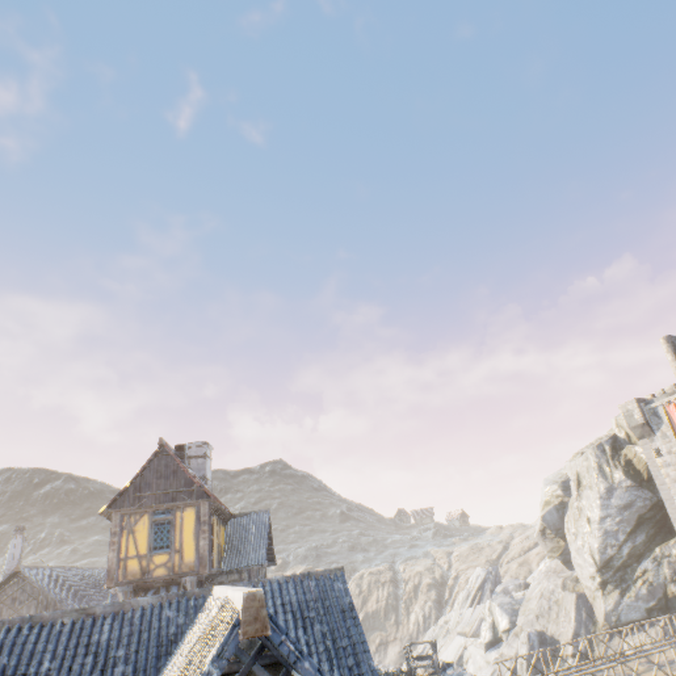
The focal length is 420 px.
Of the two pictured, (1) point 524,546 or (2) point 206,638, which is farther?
(1) point 524,546

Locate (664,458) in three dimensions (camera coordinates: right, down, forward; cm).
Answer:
(2375, 892, 2896)

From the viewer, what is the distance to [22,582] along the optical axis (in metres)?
24.6

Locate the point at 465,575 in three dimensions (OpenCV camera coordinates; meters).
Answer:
(20.45, 38.35, 63.57)

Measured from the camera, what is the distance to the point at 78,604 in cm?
2482

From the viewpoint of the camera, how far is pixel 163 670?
759 centimetres

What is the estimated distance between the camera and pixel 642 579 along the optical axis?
29.9m

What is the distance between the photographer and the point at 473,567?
65.8 m

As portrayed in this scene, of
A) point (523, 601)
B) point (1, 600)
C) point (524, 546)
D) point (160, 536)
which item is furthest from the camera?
point (524, 546)

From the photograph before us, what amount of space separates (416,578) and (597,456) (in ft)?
147

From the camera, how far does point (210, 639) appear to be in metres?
3.78

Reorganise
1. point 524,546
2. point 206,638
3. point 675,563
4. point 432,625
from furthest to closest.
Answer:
point 524,546 > point 432,625 > point 675,563 > point 206,638

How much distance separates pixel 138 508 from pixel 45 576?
13475 mm

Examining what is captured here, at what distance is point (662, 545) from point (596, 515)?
4.71 m

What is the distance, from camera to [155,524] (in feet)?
60.4

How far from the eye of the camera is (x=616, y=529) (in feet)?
105

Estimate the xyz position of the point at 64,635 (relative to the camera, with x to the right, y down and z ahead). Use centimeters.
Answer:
(-553, 610, 827)

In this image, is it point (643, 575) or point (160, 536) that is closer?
point (160, 536)

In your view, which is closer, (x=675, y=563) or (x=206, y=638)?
(x=206, y=638)

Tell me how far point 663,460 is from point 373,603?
50742mm

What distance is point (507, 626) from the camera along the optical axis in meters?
40.0

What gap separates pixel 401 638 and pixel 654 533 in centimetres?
3863

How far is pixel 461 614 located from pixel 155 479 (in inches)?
1854
